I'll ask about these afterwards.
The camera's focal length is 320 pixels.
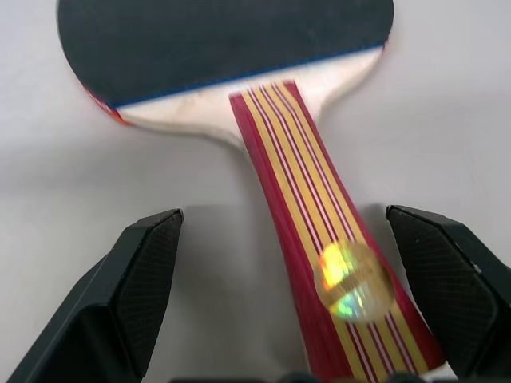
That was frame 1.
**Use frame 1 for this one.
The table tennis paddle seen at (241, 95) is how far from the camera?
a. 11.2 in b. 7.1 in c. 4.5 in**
c

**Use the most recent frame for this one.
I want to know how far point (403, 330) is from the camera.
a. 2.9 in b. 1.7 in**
a

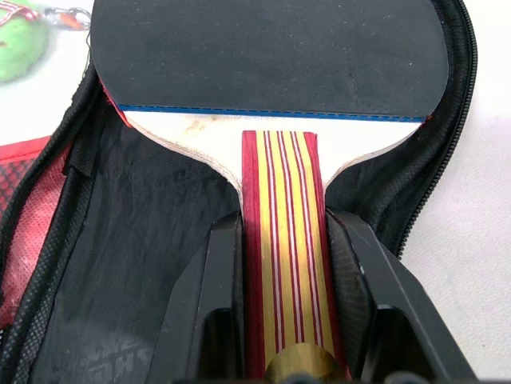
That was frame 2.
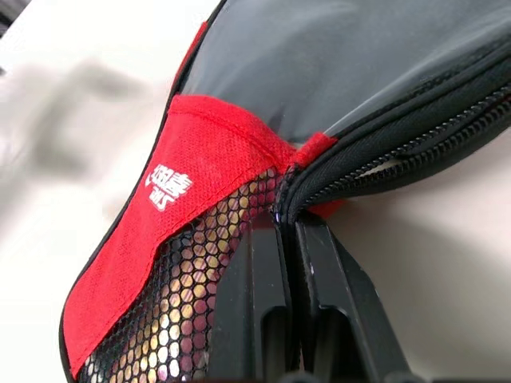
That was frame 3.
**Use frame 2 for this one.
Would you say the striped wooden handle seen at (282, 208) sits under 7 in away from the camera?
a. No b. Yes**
b

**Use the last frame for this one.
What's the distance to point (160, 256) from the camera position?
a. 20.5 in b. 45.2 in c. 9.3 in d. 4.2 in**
d

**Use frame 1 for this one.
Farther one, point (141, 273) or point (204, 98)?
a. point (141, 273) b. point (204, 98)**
b

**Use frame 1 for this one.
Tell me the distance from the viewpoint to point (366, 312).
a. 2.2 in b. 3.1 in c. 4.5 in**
b

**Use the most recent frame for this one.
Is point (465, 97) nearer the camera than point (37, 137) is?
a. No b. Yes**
b

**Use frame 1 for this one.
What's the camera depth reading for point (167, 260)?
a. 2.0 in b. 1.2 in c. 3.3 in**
c

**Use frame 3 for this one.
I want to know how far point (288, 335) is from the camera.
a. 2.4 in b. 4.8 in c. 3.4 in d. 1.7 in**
a

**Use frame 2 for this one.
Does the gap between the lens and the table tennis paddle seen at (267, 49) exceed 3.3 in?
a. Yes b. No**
a

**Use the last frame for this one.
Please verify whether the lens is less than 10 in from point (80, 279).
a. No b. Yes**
b

